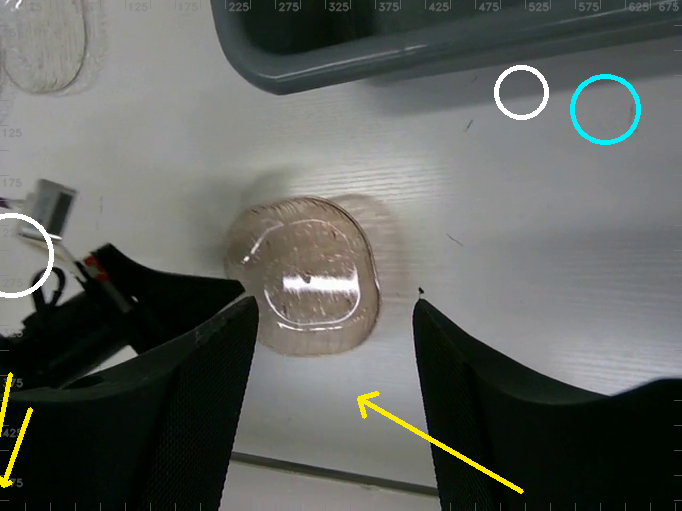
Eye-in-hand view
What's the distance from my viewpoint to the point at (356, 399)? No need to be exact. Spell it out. Four hundred twenty-two millimetres
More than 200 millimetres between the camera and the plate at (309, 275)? Yes
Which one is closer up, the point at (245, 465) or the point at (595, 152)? The point at (595, 152)
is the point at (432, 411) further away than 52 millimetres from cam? Yes
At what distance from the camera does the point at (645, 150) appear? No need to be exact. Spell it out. Three hundred eight millimetres
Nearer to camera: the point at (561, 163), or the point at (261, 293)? The point at (561, 163)
